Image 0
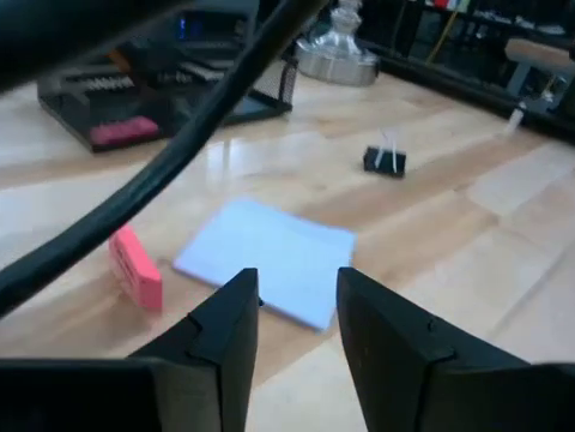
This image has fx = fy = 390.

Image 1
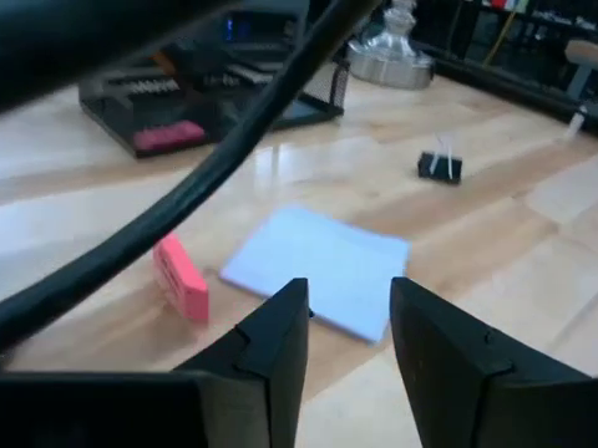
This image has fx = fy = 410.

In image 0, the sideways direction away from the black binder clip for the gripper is left.
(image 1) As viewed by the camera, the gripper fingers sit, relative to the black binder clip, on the left.
